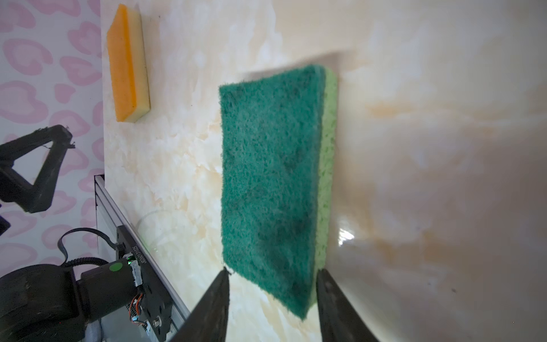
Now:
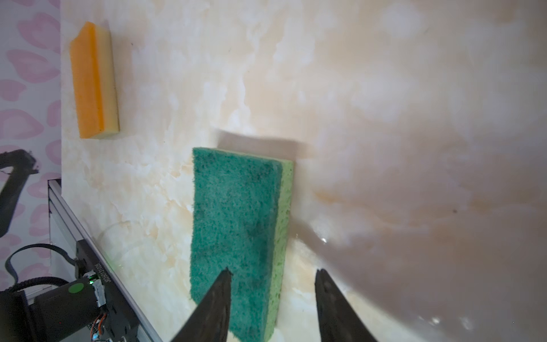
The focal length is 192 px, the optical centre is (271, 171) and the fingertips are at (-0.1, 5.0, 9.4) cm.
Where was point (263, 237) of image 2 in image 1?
[305, 164]
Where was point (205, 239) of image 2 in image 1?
[236, 189]
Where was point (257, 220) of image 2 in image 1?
[297, 146]
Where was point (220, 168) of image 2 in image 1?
[249, 100]
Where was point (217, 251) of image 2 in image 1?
[250, 198]
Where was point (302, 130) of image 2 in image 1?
[347, 36]
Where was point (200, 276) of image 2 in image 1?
[233, 233]
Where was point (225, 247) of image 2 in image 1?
[259, 191]
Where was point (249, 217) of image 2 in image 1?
[287, 146]
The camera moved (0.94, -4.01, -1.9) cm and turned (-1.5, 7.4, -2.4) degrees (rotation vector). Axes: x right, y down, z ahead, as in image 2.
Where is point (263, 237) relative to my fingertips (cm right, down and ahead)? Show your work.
In image 1: (305, 164)
Lens distortion: small
Without the rotation = (305, 164) rotated by (1.5, -7.4, 2.4) degrees = (280, 160)
Shift in y = 160 - 237 = -77 px
Pixels from centre = 160 - 171 = -11 px
Depth = (focal length · move down - pixels from centre · move ahead) / shift = (192 · (-4.01) - (-11) · (-1.9)) / (-77) = (-769.92 - 20.9) / (-77) = -790.82 / (-77) = 10.3 cm
Right of the camera ≈ -0.5 cm
Down from the camera ≈ 3.3 cm
Offset = (right, down, depth) - fingertips = (-0.5, 3.3, 10.3) - (-0.1, 5.0, 9.4) = (-0.4, -1.7, 0.9) cm
Would the fingertips close on that exact spot? no
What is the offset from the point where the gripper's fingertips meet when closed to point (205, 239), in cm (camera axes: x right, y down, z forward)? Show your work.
In image 1: (236, 189)
Lens distortion: small
Without the rotation = (236, 189) rotated by (1.5, -7.4, 2.4) degrees = (209, 182)
Shift in y = 182 - 239 = -57 px
Pixels from centre = 182 - 171 = 11 px
Depth = (focal length · move down - pixels from centre · move ahead) / shift = (192 · (-4.01) - 11 · (-1.9)) / (-57) = (-769.92 - (-20.9)) / (-57) = -749.02 / (-57) = 13.1 cm
Right of the camera ≈ -4.6 cm
Down from the camera ≈ 4.4 cm
Offset = (right, down, depth) - fingertips = (-4.6, 4.4, 13.1) - (-0.1, 5.0, 9.4) = (-4.5, -0.6, 3.7) cm
Would the fingertips close on that exact spot? no
